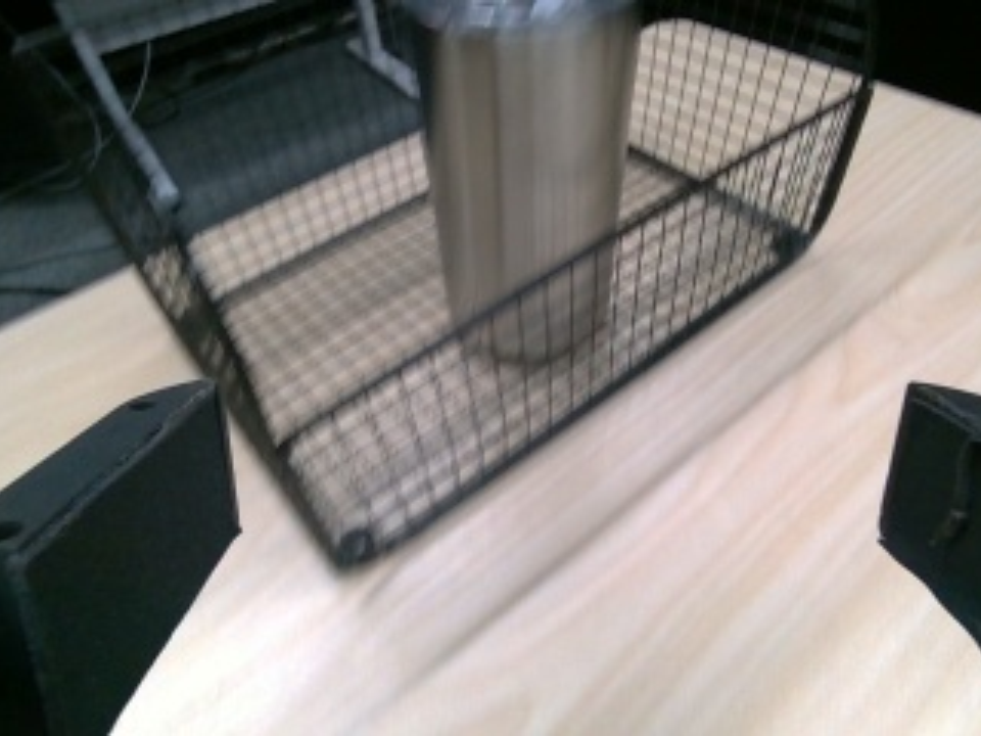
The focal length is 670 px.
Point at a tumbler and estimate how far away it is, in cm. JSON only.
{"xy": [531, 170], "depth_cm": 26.7}
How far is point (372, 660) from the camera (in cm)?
25.2
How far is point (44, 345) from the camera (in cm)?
38.7
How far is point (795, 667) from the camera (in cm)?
23.9
